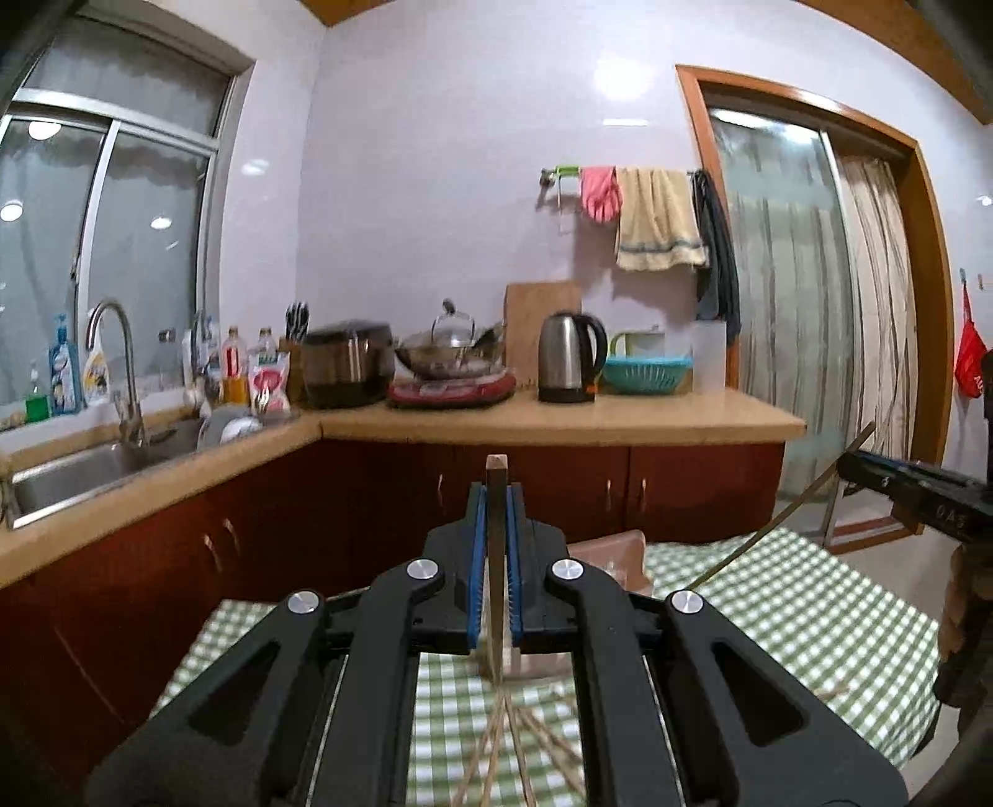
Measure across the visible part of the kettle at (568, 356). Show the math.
True size ≈ 17.1 cm
Edge pixels: (539, 356), (606, 356)
Size in the image = 606 − 539 = 67 px
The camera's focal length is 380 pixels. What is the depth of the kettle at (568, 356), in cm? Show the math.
Depth = focal length × true size / size in the image = 380 × 17.1 / 67 = 97.0 cm
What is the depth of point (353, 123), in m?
1.290
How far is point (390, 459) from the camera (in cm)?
85.0
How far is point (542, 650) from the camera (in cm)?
6.2
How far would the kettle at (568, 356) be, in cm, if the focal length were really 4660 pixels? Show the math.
Depth = focal length × true size / size in the image = 4660 × 17.1 / 67 = 1189.3 cm
